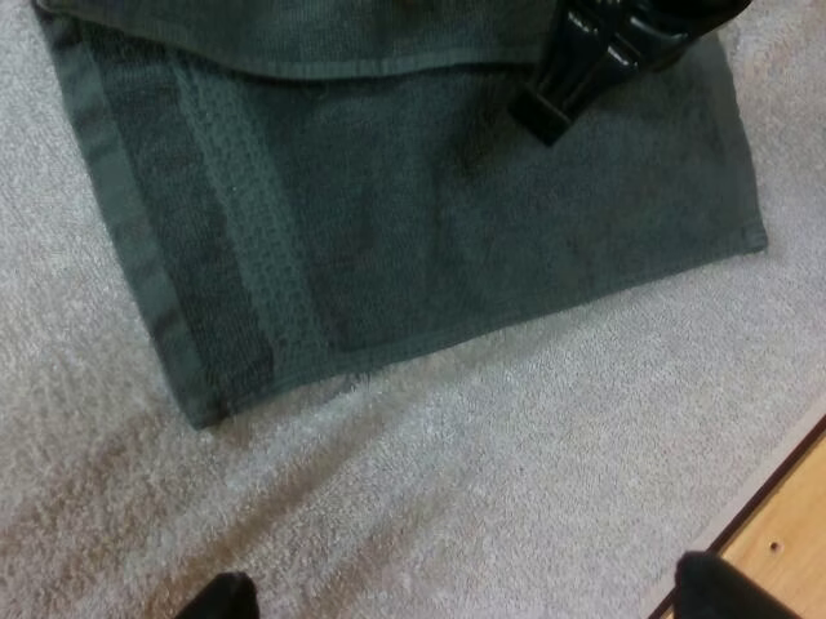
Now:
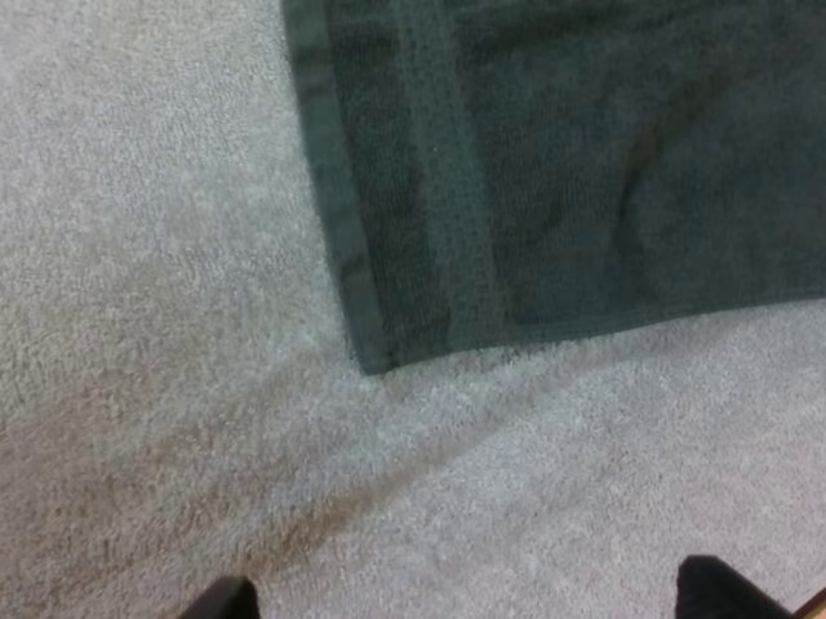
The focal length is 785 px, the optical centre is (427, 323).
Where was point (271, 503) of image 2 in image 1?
[126, 574]
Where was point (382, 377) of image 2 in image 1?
[217, 426]
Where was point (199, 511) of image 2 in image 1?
[55, 594]
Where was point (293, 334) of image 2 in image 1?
[121, 399]
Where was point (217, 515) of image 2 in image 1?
[74, 595]
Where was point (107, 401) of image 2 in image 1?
out of view
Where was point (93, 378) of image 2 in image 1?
out of view
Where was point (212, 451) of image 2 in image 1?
[57, 533]
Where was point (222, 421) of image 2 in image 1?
[62, 500]
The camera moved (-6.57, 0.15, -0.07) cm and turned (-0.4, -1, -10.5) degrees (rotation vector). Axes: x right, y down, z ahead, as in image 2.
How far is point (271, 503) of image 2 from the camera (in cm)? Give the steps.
Match in image 1: (126, 574)
Lens distortion: small
Corrected for the turn = (126, 574) rotated by (0.4, 1, 10.5) degrees = (102, 509)
Parallax in x = 102 − 271 = -169 px
Pixels from centre = 102 − 427 = -325 px
Depth = (focal length × move right − pixels from centre × move ahead) / parallax = (785 × (-6.57) − (-325) × (-0.07)) / (-169) = (-5157.45 − 22.75) / (-169) = -5180.2 / (-169) = 30.7 cm
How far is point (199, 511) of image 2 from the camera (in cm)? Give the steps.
Match in image 1: (55, 594)
Lens distortion: small
Corrected for the turn = (55, 594) rotated by (0.4, 1, 10.5) degrees = (30, 515)
Parallax in x = 30 − 199 = -169 px
Pixels from centre = 30 − 427 = -397 px
Depth = (focal length × move right − pixels from centre × move ahead) / parallax = (785 × (-6.57) − (-397) × (-0.07)) / (-169) = (-5157.45 − 27.79) / (-169) = -5185.24 / (-169) = 30.7 cm
